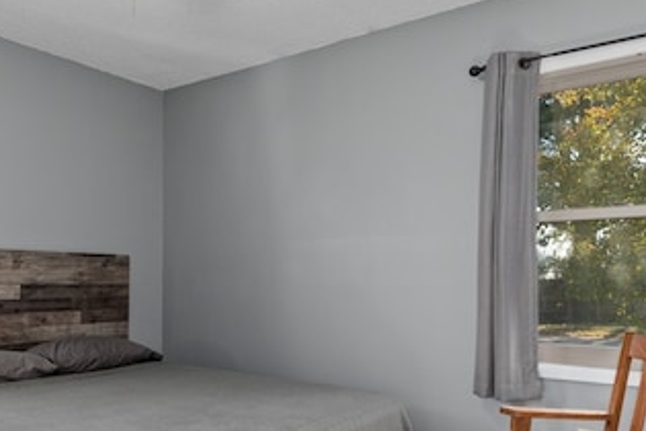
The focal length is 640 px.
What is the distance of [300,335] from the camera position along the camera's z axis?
376 centimetres

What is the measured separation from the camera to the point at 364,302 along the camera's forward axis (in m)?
3.53

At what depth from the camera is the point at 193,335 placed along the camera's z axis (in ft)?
13.9

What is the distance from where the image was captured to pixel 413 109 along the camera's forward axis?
3.47 meters

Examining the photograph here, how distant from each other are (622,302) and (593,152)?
2.29 ft

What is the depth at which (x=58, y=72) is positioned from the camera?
3.88 metres

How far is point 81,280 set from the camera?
384 cm

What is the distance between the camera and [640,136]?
296cm

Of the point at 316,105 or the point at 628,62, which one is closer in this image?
the point at 628,62

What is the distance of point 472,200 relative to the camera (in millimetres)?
3215

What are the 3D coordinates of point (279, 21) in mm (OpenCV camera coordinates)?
(-236, -1002, 3473)

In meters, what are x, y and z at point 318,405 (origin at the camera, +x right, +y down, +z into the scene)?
(-0.02, 0.80, 2.64)

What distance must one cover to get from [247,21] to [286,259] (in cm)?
135

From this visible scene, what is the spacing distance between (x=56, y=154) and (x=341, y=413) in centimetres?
240

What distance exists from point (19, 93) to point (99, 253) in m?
1.05

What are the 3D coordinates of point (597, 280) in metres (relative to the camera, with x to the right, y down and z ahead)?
(1.25, 0.31, 3.01)

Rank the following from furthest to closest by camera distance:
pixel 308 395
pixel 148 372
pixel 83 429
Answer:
pixel 148 372
pixel 308 395
pixel 83 429

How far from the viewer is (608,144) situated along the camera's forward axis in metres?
3.05

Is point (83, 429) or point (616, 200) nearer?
point (83, 429)

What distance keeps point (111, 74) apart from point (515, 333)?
298 cm

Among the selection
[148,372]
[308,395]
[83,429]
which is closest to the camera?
[83,429]

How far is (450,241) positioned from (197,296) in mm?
1827

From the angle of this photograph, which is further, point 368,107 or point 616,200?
point 368,107
